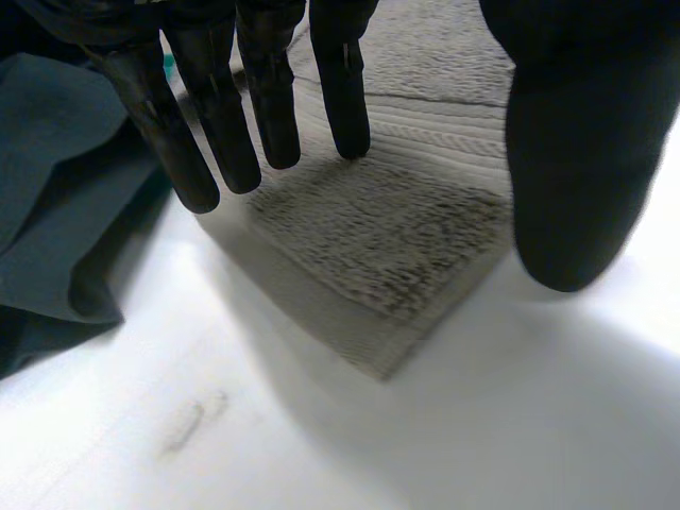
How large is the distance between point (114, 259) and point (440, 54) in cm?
19.2

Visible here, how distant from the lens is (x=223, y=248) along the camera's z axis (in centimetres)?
18.0

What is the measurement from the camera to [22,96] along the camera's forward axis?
216 millimetres

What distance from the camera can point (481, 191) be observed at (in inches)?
5.41

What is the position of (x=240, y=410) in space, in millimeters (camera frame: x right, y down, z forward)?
(-29, 45, 122)

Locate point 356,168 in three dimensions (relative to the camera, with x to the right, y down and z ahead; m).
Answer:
(0.006, -0.037, 0.173)

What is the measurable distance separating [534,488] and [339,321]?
6.5 cm

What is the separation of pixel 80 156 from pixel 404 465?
7.93 inches

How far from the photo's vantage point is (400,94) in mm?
190

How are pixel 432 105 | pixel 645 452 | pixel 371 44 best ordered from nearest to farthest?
pixel 645 452, pixel 432 105, pixel 371 44

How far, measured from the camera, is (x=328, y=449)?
10.2 centimetres

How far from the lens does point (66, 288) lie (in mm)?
171

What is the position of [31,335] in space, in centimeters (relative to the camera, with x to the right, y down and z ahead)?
(-15.3, 3.8, 20.4)

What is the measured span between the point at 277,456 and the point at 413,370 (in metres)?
0.04

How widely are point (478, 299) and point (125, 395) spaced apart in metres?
0.13

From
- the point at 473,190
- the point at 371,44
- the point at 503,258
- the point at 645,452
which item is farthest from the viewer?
the point at 371,44

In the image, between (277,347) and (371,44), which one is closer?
(277,347)

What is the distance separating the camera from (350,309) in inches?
5.03

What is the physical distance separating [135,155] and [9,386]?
0.13 m

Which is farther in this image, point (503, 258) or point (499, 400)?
point (503, 258)

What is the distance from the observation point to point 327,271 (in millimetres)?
142

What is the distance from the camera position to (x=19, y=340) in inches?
8.08
